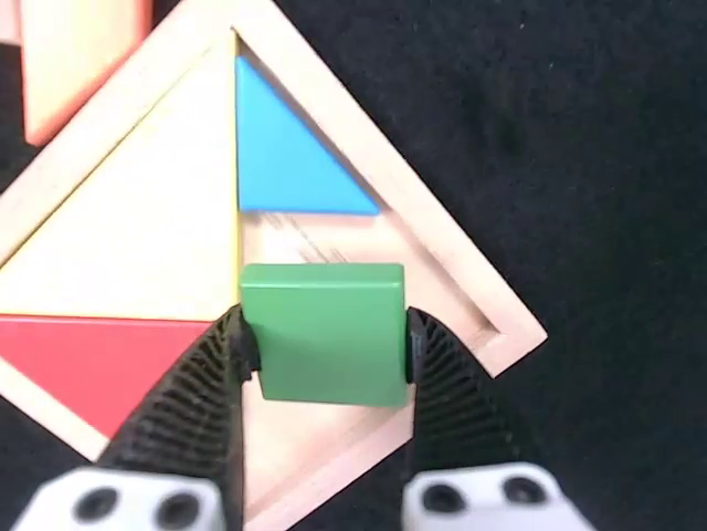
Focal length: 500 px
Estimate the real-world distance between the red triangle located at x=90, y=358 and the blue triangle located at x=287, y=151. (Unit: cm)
7.7 centimetres.
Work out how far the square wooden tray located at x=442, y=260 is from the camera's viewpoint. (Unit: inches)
5.2 inches.
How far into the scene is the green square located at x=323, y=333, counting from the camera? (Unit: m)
0.118 metres.
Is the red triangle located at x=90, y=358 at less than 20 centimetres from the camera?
Yes.
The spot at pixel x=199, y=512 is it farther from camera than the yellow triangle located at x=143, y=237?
No.
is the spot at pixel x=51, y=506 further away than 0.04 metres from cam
Yes.
